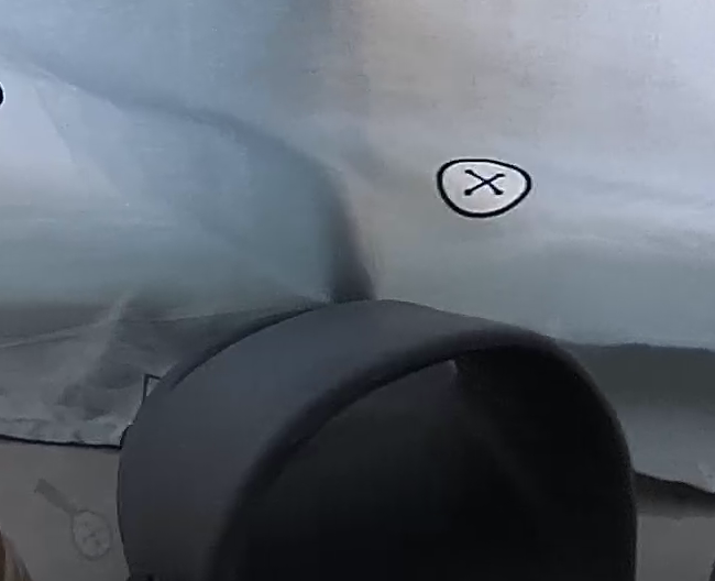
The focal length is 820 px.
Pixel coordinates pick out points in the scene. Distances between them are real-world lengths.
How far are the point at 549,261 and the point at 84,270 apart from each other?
0.164 meters

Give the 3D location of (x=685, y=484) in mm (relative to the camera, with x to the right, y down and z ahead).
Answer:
(100, 55, 232)

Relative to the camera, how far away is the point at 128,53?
247mm

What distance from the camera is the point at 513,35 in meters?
0.227

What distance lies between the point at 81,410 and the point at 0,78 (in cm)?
11.9

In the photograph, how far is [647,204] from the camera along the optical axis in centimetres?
24.7

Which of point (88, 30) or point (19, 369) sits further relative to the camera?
point (19, 369)

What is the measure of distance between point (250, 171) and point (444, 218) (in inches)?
2.47

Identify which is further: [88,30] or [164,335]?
[164,335]

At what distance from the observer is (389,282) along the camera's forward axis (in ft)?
0.890

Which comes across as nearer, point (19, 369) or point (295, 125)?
point (295, 125)

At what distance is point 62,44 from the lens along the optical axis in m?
0.250

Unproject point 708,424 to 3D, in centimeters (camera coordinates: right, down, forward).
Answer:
(11.6, 4.0, 25.2)

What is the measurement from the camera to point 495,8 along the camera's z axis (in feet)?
0.732

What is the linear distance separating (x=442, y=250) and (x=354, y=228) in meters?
0.029

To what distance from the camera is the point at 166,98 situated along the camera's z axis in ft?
0.832

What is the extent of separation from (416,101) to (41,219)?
0.144 meters

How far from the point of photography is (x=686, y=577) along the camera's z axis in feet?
0.657

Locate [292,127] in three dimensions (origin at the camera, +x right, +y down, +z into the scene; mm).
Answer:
(-19, -50, 250)

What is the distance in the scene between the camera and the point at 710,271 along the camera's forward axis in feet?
0.841

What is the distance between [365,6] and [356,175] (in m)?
0.053
